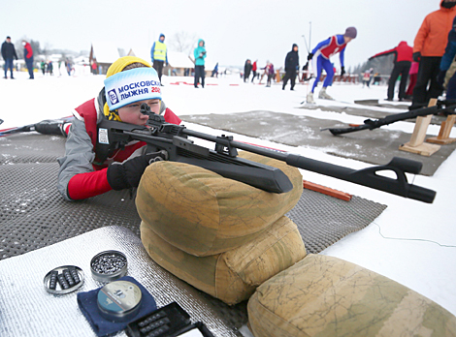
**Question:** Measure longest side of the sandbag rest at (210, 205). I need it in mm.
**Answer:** 354 mm.

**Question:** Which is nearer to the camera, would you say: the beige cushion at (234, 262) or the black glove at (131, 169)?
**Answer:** The beige cushion.

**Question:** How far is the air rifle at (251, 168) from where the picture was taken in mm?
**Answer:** 768 mm.

